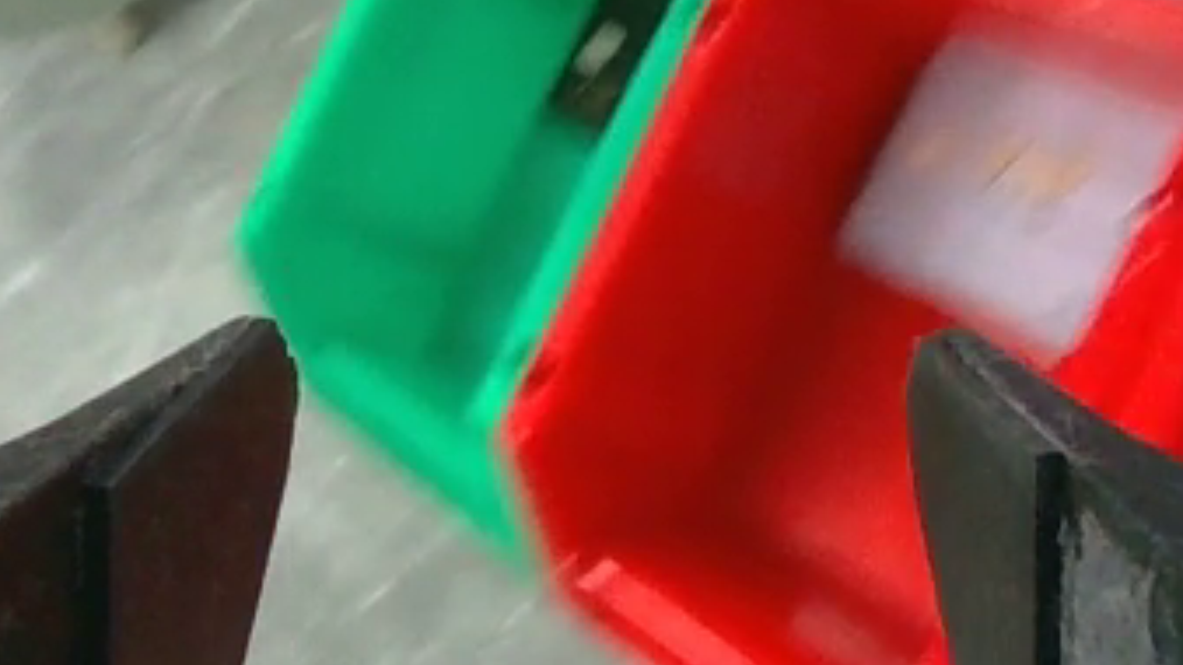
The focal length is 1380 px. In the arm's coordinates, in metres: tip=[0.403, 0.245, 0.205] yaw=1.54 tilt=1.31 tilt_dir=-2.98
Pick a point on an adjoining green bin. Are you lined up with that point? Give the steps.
Adjoining green bin: pixel (474, 110)
Where the gripper would land if lowered straight down: (1167, 523)
Error right in the image ~ -0.177 m
Error up in the image ~ 0.131 m
Image right, in the arm's axes = (cos(yaw), sin(yaw)) = (cos(1.54), sin(1.54)) = (0.031, 1.000)
Image up, in the arm's axes = (-sin(yaw), cos(yaw)) = (-1.000, 0.031)
Move = error right * image right + error up * image up = -0.177 * (0.031, 1.000) + 0.131 * (-1.000, 0.031) = (-0.136, -0.173) m
New position = tip + move = (0.403, 0.245) + (-0.136, -0.173) = (0.267, 0.072) m
Length of the move = sqrt((-0.136)**2 + (-0.173)**2) = 0.220 m
Lined up (within 0.02 m)? 0.220 >= 0.02, so no
